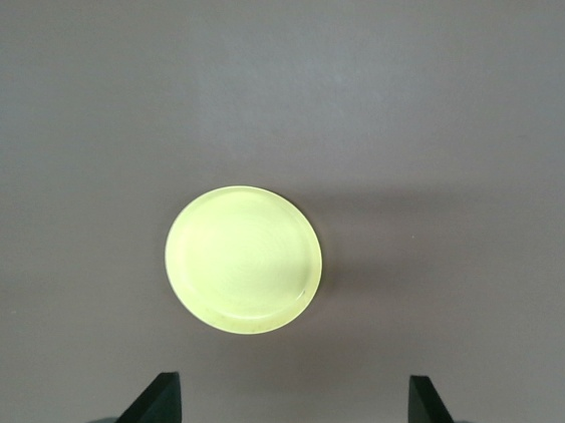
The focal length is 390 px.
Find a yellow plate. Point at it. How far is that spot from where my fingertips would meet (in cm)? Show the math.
Where the fingertips would meet: at (298, 383), depth ≈ 16.4 cm
Yellow plate: at (244, 251), depth ≈ 47.2 cm
Forward = object depth − fingertip depth = 47.2 − 16.4 = 30.8 cm
Right of the fingertips ≈ -8.5 cm
Down from the fingertips ≈ -4.9 cm
Distance = √(forward² + right² + down²) = √(30.8² + (-8.5)² + (-4.9)²) = 32.3 cm
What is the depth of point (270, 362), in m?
0.517
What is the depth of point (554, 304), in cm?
49.3
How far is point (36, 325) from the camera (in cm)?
50.2
